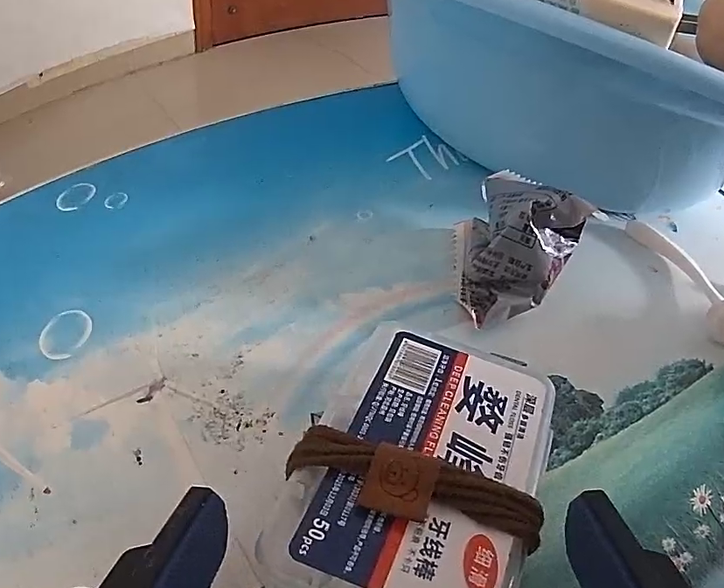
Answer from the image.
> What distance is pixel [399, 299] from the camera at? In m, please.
0.183 m
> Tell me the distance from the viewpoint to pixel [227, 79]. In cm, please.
138.8 cm
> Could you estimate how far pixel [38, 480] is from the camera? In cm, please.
12.9 cm
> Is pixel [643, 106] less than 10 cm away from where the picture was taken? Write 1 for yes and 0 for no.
0
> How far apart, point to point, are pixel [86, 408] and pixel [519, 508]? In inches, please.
5.0 in
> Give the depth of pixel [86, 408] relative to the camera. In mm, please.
147 mm
